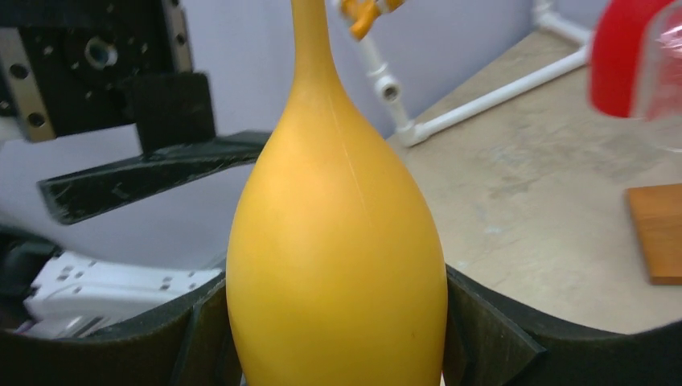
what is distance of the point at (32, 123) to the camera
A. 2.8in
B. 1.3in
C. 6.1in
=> C. 6.1in
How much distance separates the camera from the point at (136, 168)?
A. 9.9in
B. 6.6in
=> B. 6.6in
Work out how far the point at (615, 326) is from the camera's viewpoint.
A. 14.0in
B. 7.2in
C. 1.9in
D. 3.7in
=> A. 14.0in
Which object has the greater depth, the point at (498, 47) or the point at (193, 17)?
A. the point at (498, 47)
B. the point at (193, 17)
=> A. the point at (498, 47)
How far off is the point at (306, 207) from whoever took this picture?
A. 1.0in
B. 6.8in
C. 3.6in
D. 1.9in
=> C. 3.6in
